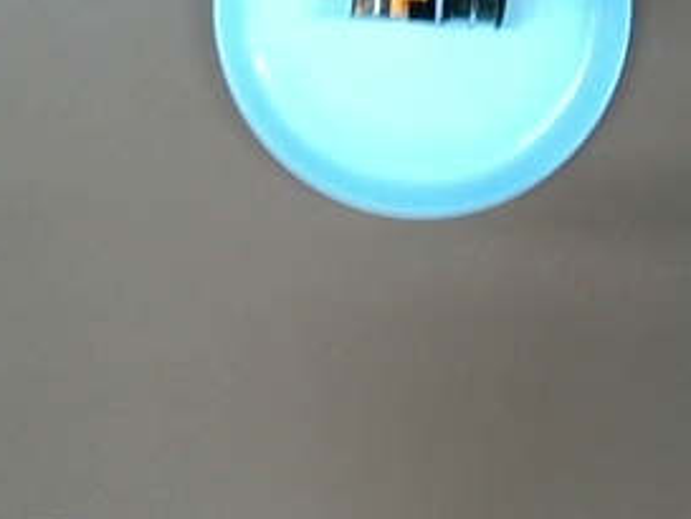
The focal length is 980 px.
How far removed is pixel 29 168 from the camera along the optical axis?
0.495 metres

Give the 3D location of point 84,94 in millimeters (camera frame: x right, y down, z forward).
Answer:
(-125, -80, 480)

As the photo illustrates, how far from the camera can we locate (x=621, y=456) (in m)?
0.516

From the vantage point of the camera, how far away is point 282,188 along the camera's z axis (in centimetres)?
48.5

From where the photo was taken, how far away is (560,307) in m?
0.491

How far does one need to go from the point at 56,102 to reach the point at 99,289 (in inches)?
3.83

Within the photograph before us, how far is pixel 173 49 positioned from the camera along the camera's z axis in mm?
468

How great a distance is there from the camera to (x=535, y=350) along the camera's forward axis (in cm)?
50.0

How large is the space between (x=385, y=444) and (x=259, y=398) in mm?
71

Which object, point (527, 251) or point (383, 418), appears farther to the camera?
point (383, 418)

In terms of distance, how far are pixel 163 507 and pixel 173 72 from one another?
0.240 meters

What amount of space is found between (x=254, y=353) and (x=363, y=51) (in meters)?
0.167

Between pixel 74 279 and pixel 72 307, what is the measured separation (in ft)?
0.051

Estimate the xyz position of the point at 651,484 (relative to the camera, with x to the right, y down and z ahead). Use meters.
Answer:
(0.164, 0.120, 0.519)

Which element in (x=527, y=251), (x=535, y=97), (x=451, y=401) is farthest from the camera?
(x=451, y=401)

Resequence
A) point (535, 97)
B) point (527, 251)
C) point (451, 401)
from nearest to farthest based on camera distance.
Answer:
point (535, 97) → point (527, 251) → point (451, 401)

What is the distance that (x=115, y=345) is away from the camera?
523mm

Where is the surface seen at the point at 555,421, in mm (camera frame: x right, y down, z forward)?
(111, 85, 513)

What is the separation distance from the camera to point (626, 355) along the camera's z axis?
1.628 feet

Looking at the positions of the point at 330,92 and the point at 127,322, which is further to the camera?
the point at 127,322

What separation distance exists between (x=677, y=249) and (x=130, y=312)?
0.914 feet

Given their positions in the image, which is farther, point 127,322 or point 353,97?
point 127,322

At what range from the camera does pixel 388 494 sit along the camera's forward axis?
1.762 ft
